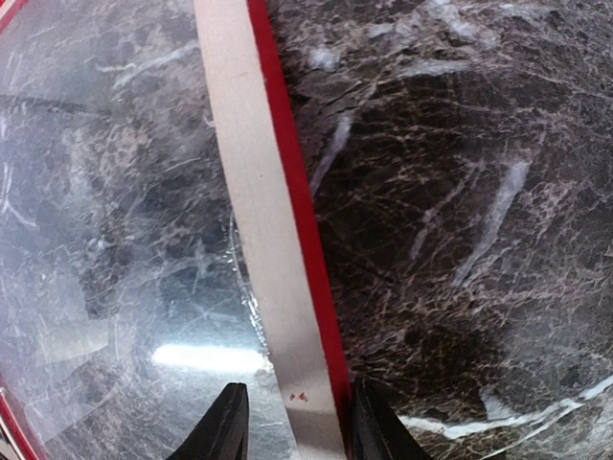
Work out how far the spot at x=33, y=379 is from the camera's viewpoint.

Approximately 169 millimetres.

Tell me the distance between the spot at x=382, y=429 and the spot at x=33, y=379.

I'd say 247 millimetres.

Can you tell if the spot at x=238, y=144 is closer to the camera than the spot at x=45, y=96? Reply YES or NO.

YES.

